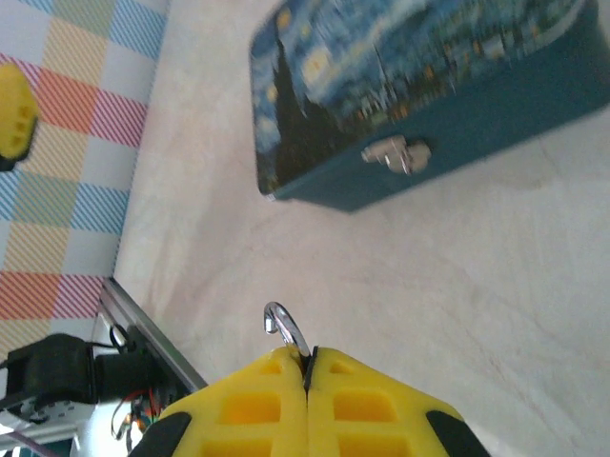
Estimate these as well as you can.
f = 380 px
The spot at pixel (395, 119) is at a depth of 16 cm.
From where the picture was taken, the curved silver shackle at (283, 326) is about 9 cm away.
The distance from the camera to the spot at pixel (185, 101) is 54 cm.
